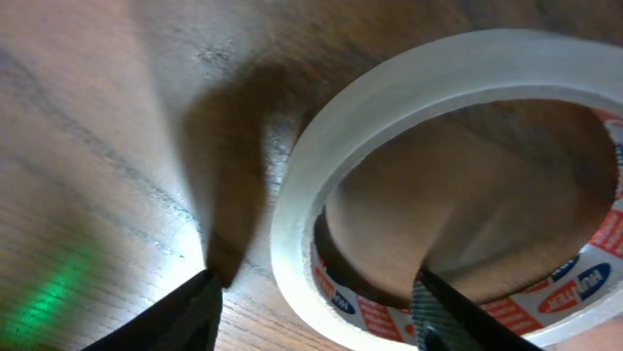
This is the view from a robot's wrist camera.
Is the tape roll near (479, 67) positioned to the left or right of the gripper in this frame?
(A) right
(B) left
A
